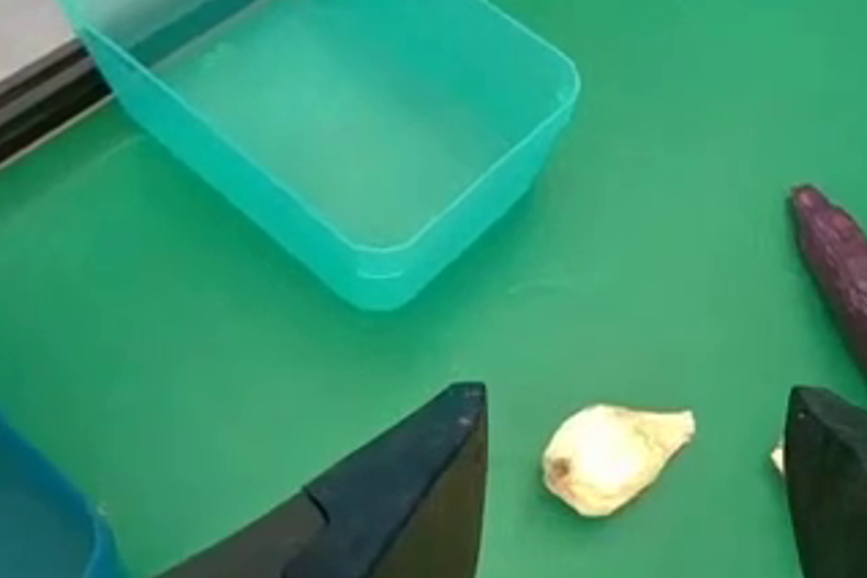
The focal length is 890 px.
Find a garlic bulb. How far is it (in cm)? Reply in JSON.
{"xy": [612, 453], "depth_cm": 31.5}
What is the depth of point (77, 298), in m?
0.339
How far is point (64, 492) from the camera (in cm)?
29.6
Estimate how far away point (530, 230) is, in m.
0.394
